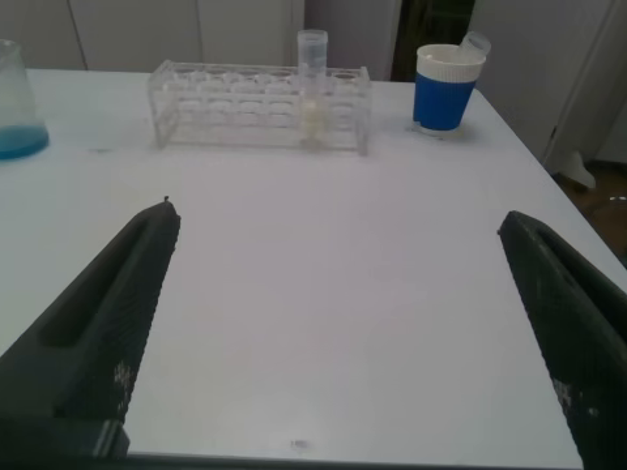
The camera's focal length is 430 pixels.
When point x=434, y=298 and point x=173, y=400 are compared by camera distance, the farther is point x=434, y=298.
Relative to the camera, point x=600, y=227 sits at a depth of 1.52 m.
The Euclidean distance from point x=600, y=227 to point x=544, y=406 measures 1.55 m.
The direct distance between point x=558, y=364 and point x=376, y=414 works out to 0.18 m.
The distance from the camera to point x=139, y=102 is 0.57 m.
